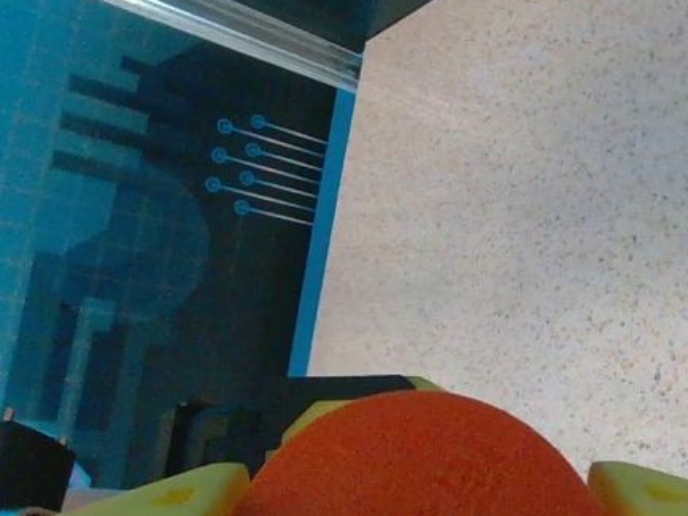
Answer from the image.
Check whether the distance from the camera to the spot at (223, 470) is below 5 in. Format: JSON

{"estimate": true}

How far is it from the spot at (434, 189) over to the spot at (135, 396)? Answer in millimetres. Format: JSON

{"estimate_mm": 412}

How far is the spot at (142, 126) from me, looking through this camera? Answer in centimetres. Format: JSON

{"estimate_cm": 73.4}

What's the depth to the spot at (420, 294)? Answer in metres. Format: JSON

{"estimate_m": 0.554}

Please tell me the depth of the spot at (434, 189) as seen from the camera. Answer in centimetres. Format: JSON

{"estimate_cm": 56.9}

